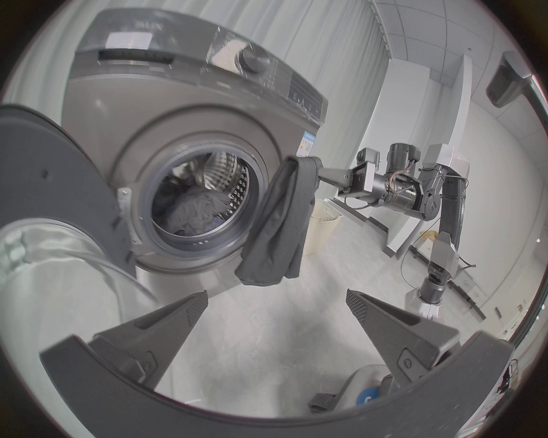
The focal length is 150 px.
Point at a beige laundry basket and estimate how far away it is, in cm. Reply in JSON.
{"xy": [320, 228], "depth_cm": 92.7}
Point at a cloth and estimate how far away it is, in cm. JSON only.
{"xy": [274, 244], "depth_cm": 25.0}
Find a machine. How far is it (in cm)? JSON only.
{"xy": [172, 99], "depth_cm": 16.0}
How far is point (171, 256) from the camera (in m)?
0.32
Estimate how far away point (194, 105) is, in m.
0.19
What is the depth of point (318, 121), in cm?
37.9
